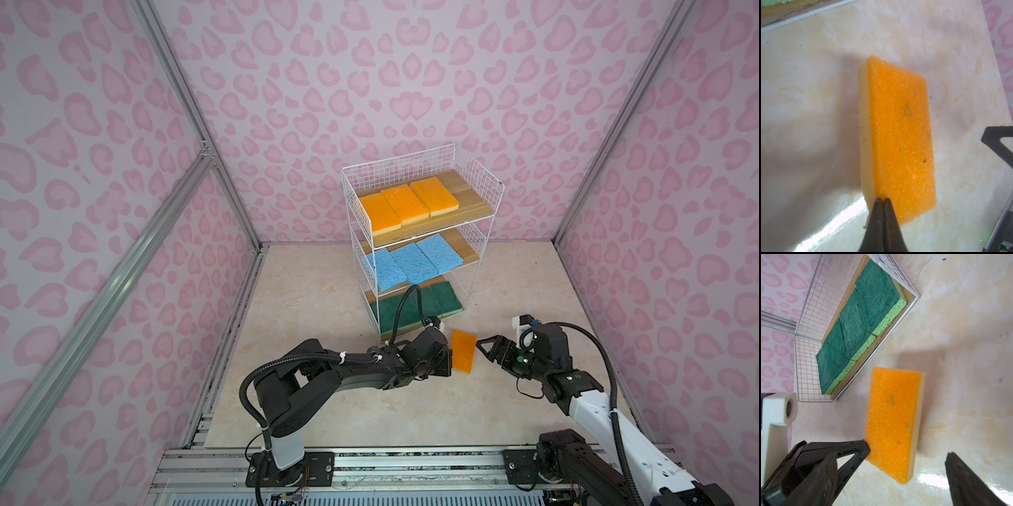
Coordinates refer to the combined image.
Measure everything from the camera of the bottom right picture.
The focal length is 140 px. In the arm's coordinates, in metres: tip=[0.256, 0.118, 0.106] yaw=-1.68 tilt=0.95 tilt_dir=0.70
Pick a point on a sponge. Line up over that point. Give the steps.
Sponge: pixel (891, 420)
Going straight down, the gripper lands at: (949, 435)
Gap right in the picture ≈ -0.047 m
Gap up in the picture ≈ 0.016 m
Picture right, in the arm's axes = (cos(yaw), sin(yaw)) = (cos(-1.68), sin(-1.68)) = (-0.109, -0.994)
Picture up, in the arm's axes = (-sin(yaw), cos(yaw)) = (0.994, -0.109)
Move = gap right × picture right + gap up × picture up = -0.047 × (-0.109, -0.994) + 0.016 × (0.994, -0.109) = (0.021, 0.045) m
Target = tip + move = (0.256, 0.118) + (0.021, 0.045) = (0.277, 0.163) m
Distance to move = √(0.021² + 0.045²) = 0.050 m
Lined up already (within 0.02 m)? 0.050 ≥ 0.02, so no
